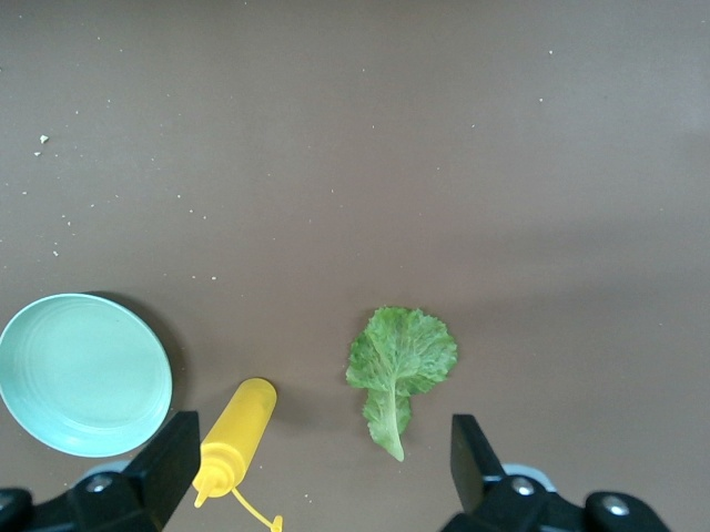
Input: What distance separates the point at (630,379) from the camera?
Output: 19.2 in
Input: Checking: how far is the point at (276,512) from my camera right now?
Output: 21.0 in
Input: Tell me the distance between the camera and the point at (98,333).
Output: 19.1 in
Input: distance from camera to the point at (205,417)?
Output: 20.1 in
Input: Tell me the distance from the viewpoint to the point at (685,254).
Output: 18.0 in
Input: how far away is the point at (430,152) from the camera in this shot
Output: 17.5 in
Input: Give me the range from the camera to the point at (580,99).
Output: 16.9 in
